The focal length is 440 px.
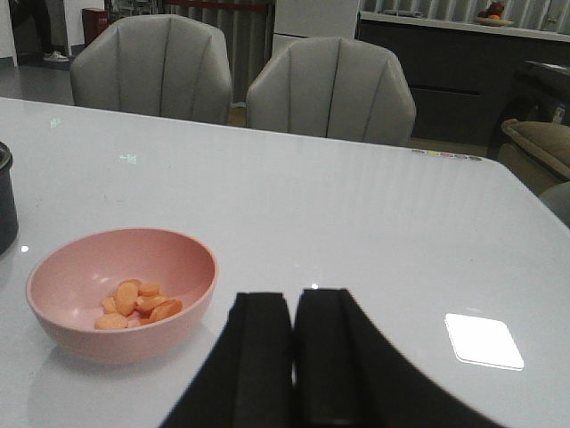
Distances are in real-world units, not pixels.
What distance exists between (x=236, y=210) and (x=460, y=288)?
28.1 centimetres

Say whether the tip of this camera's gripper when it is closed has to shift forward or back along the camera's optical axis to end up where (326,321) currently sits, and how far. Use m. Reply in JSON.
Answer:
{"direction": "back", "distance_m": 0.022}

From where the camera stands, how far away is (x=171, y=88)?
4.487 feet

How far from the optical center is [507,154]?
153.9cm

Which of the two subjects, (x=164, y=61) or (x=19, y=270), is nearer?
(x=19, y=270)

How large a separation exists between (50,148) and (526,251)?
0.708 metres

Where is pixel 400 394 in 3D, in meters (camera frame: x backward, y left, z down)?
(-0.073, -0.019, 0.031)

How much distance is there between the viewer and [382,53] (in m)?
1.268

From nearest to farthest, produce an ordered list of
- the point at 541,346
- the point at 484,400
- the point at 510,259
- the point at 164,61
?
the point at 484,400 < the point at 541,346 < the point at 510,259 < the point at 164,61

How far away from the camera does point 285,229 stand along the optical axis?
0.540 m

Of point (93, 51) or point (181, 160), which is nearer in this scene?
point (181, 160)

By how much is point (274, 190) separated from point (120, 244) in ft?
0.977

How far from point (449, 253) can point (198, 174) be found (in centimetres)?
37.3

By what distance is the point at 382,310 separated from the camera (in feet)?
1.365

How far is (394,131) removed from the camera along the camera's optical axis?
3.940 ft

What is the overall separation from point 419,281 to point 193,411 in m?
0.432

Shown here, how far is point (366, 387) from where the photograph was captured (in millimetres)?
75

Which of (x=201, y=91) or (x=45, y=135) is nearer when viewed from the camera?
(x=45, y=135)

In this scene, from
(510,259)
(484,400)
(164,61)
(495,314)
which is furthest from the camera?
(164,61)

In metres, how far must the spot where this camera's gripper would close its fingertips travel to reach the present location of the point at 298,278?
0.336

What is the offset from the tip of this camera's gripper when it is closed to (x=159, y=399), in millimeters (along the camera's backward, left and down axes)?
(-187, 87, 102)

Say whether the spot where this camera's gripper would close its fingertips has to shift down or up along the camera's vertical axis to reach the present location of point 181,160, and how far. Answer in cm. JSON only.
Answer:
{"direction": "up", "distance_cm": 10.3}

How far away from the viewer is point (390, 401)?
0.071 meters

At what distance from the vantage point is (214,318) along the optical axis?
38.2 centimetres

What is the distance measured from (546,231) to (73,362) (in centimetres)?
59.6

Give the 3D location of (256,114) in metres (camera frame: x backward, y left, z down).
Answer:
(-1.232, 0.072, -0.250)

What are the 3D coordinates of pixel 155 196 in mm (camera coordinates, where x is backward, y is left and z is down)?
(-586, 170, -9)
